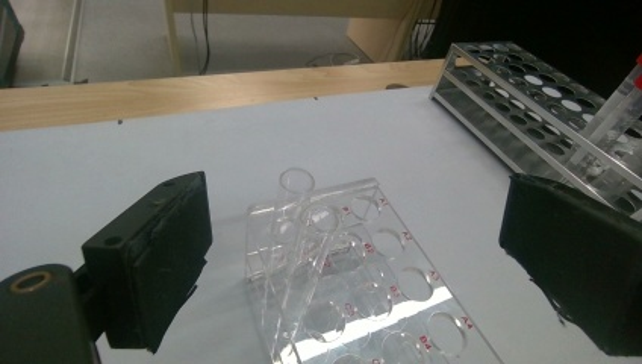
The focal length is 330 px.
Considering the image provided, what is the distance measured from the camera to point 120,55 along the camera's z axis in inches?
63.98

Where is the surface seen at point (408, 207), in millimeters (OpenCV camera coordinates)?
(76, 22, 283)

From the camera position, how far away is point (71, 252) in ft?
0.668

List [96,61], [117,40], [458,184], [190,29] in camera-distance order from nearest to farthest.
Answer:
[458,184]
[96,61]
[117,40]
[190,29]

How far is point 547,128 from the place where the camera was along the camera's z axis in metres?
0.337

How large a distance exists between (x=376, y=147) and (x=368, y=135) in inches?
0.77

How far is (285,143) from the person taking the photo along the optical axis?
312 mm

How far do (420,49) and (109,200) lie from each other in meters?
1.837

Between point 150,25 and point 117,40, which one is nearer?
point 117,40

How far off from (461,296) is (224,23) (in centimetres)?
224.0

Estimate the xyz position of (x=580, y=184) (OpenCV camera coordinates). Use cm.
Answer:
(22.5, 0.3, 28.0)

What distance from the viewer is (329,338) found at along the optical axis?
0.130 m

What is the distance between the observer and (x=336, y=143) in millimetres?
326

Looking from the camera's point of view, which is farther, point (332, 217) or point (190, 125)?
point (190, 125)

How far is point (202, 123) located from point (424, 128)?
0.783 ft

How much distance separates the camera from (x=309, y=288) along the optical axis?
14.3 cm

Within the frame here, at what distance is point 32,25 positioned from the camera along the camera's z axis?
166.7 centimetres
